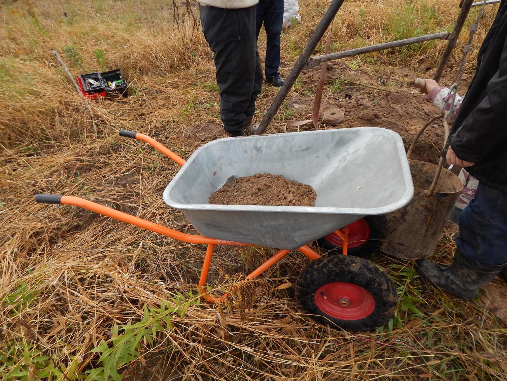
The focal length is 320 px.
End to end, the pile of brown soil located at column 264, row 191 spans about 1.4 ft.
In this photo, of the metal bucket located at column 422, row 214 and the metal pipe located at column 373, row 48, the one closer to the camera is the metal bucket.
